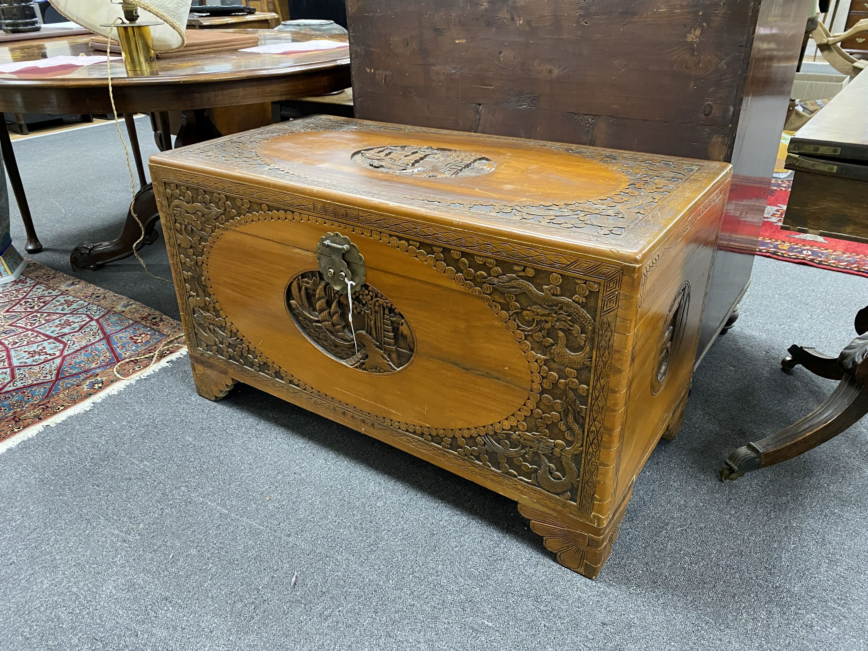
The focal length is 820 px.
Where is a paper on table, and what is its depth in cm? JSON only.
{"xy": [296, 47], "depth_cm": 235.9}
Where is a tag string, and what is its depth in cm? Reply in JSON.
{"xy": [351, 310], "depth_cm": 143.8}
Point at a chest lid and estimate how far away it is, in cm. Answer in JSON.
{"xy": [467, 180], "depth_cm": 139.6}
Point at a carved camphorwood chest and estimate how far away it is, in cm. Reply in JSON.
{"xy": [454, 299], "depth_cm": 130.6}
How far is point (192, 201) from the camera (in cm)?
157.3
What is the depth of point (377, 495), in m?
1.543
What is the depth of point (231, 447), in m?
1.680
